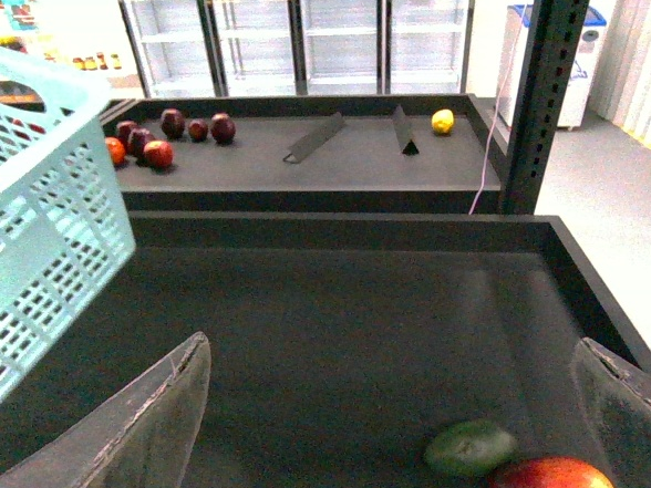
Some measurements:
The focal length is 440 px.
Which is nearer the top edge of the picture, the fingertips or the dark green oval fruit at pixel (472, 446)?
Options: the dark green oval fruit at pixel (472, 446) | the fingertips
the fingertips
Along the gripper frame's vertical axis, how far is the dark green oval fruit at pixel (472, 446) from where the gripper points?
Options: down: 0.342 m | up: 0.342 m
down: 0.342 m
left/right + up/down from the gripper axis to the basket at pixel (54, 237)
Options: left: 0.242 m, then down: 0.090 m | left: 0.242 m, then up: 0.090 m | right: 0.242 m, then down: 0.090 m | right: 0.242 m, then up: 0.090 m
left: 0.242 m, then down: 0.090 m
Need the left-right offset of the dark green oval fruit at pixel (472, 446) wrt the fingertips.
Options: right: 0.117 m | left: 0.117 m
right: 0.117 m
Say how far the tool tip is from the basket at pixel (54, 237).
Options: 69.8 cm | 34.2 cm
34.2 cm
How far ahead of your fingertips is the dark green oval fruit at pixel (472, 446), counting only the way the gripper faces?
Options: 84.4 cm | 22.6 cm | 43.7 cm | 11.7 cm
22.6 cm
